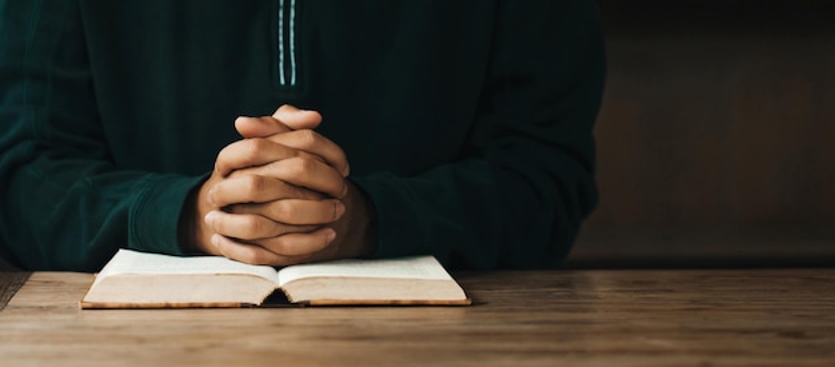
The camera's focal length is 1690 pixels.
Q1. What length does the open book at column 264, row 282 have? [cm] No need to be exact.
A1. 28cm

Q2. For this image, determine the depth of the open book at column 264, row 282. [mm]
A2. 1266mm

